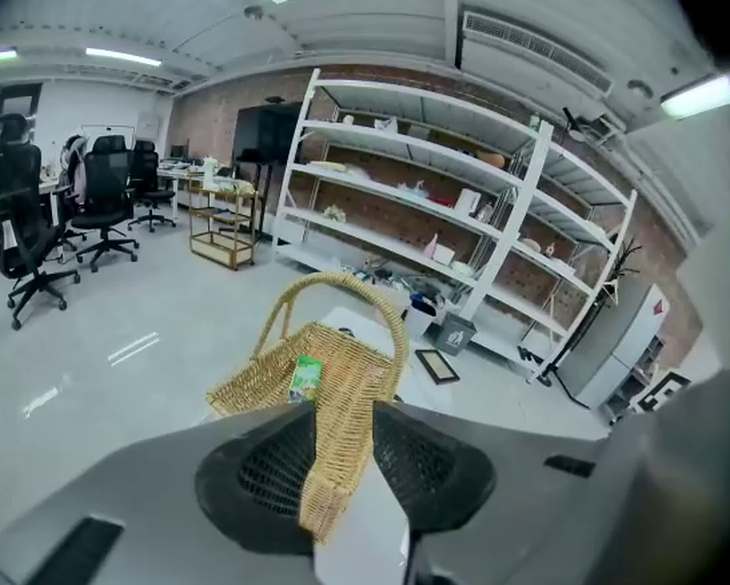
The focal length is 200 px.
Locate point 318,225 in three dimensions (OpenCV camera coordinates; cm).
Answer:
(-57.7, -85.7, 243.4)

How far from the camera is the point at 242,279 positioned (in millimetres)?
1558

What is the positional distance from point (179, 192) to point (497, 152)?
5.29 meters

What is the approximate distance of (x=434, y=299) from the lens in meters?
1.97

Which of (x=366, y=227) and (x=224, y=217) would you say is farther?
(x=366, y=227)

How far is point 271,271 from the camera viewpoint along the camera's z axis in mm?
1853

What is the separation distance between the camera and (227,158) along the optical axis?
2.50m

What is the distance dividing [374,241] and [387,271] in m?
0.50

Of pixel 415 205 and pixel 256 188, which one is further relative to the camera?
pixel 256 188

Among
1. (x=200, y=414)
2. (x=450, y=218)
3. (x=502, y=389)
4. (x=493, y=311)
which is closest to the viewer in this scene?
(x=200, y=414)

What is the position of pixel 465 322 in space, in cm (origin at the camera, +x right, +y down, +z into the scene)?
(81.8, 23.8, 156.5)

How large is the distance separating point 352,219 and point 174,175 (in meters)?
2.99

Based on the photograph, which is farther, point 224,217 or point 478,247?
point 478,247

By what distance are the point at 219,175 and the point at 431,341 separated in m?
3.46

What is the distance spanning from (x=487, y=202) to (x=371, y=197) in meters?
1.22

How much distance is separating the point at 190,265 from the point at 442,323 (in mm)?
2316

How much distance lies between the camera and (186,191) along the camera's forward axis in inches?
113.77

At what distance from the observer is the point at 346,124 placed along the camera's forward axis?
142.6 centimetres

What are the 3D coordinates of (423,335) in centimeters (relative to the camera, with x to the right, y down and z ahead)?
(51.9, 37.7, 172.7)

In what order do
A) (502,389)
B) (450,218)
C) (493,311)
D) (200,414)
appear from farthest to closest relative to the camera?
(493,311) → (450,218) → (502,389) → (200,414)

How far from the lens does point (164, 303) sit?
96.6 cm

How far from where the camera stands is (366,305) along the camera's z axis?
1.94m

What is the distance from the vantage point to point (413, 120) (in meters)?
1.73
